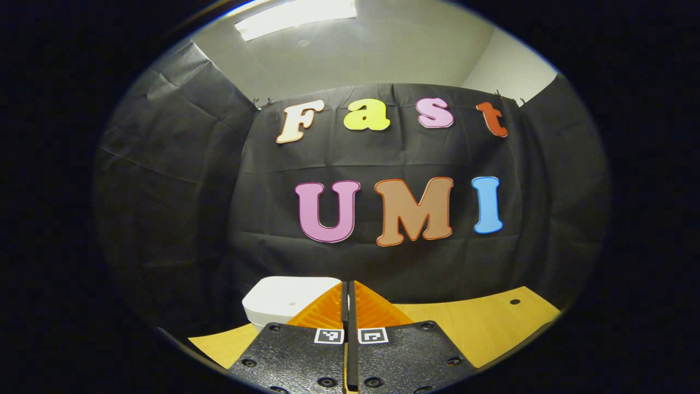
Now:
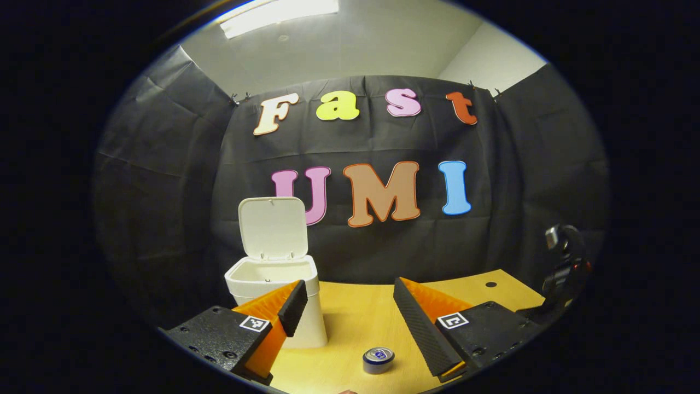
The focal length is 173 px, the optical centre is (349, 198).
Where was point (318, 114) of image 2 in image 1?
[345, 123]
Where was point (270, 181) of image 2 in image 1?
[294, 194]
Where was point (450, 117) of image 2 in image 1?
[482, 129]
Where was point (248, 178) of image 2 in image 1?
[270, 189]
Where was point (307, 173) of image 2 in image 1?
[334, 186]
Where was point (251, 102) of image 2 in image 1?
[274, 108]
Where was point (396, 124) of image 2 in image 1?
[428, 136]
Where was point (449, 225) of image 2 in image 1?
[479, 243]
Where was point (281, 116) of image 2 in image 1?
[306, 124]
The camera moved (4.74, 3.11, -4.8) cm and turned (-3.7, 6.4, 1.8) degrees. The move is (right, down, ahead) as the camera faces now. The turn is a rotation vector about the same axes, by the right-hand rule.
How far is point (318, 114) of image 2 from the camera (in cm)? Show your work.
Match in image 1: (345, 123)
Lens distortion: too large to triangulate
Depth: about 80.1 cm
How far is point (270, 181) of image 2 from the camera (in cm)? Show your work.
Match in image 1: (294, 194)
Lens distortion: small
Without the rotation = (294, 194) rotated by (3.7, -6.4, -1.8) degrees = (271, 184)
Parallax in y = 184 - 181 = 3 px, too small to triangulate
Depth: about 79.5 cm
